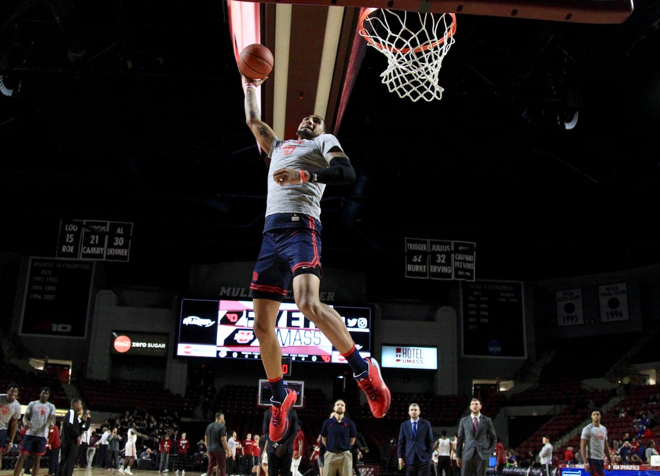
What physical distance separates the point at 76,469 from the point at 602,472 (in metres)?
12.5

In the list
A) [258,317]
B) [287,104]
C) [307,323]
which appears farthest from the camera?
[307,323]

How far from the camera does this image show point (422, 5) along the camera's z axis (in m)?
3.41

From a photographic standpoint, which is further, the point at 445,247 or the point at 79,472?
the point at 445,247

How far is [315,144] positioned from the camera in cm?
404

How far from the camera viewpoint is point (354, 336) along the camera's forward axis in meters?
23.4

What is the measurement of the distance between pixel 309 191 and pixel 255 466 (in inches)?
598

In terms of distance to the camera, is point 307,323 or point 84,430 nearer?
point 84,430

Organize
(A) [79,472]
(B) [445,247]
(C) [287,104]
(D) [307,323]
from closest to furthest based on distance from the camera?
(C) [287,104]
(A) [79,472]
(B) [445,247]
(D) [307,323]

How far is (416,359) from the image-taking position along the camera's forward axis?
1048 inches

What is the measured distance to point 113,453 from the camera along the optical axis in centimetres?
1769

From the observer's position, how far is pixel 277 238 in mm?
3875

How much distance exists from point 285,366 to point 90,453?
7.82 metres

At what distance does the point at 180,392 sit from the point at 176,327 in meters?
3.07

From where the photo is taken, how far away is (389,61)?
591 cm

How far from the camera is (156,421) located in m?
22.4

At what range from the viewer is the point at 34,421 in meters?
8.83

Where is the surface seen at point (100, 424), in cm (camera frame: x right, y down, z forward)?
(-829, 674, 2295)

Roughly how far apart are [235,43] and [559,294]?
2410 centimetres

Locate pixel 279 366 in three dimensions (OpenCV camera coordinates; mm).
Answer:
(-327, 830, 4090)

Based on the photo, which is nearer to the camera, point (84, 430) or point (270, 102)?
point (270, 102)

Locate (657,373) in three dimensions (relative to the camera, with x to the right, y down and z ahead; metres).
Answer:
(12.35, 5.11, 23.94)

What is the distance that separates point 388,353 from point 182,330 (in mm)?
8665
